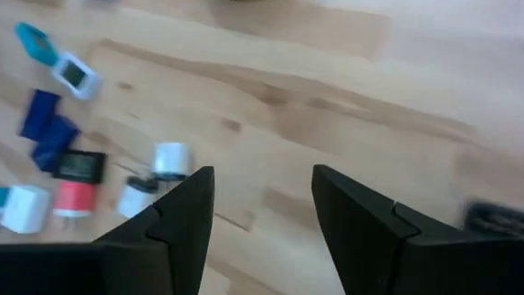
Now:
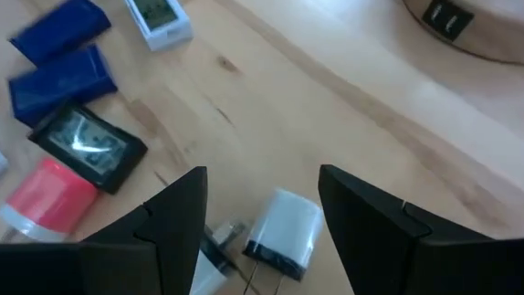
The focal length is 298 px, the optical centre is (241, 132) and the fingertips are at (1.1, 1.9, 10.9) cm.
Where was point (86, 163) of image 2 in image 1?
[81, 175]
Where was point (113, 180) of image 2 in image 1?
[95, 176]
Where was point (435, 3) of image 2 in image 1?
out of view
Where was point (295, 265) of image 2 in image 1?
[178, 175]
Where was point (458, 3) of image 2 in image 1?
out of view
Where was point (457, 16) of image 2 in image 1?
out of view
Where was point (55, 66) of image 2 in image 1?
[45, 136]
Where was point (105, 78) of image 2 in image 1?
[69, 129]
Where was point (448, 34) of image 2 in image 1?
out of view
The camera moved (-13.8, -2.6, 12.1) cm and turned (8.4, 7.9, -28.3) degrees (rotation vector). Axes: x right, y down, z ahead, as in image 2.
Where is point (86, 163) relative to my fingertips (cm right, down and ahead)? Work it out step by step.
Same point in image 1: (81, 175)
Lens distortion: small
Without the rotation = (81, 175) rotated by (-8.4, -7.9, 28.3) degrees = (10, 123)
Disparity in x = 10 − 86 = -76 px
Pixels from centre = 10 − 241 = -231 px
Depth = (focal length × move right − pixels from centre × move ahead) ÷ disparity = (298 × (-13.8) − (-231) × 12.1) ÷ (-76) = (-4112.4 − (-2795.1)) ÷ (-76) = -1317.3 ÷ (-76) = 17.3 cm
Right of the camera = (x − centre x) × depth ÷ focal length = (86 − 241) × 17.3 ÷ 298 = -9.0 cm
Down from the camera = (y − centre y) × depth ÷ focal length = (163 − 132) × 17.3 ÷ 298 = 1.8 cm
From the fingertips = (right, down, depth) − fingertips = (-9.0, 1.8, 17.3) − (1.1, 1.9, 10.9) = (-10.1, -0.1, 6.4) cm
Between the fingers? no
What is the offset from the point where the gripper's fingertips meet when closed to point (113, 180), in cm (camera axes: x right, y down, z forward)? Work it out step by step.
Same point in image 1: (95, 176)
Lens distortion: small
Without the rotation = (95, 176) rotated by (-8.4, -7.9, 28.3) degrees = (24, 132)
Disparity in x = 24 − 113 = -89 px
Pixels from centre = 24 − 241 = -217 px
Depth = (focal length × move right − pixels from centre × move ahead) ÷ disparity = (298 × (-13.8) − (-217) × 12.1) ÷ (-89) = (-4112.4 − (-2625.7)) ÷ (-89) = -1486.7 ÷ (-89) = 16.7 cm
Right of the camera = (x − centre x) × depth ÷ focal length = (113 − 241) × 16.7 ÷ 298 = -7.2 cm
Down from the camera = (y − centre y) × depth ÷ focal length = (180 − 132) × 16.7 ÷ 298 = 2.7 cm
From the fingertips = (right, down, depth) − fingertips = (-7.2, 2.7, 16.7) − (1.1, 1.9, 10.9) = (-8.3, 0.8, 5.8) cm
Between the fingers? no
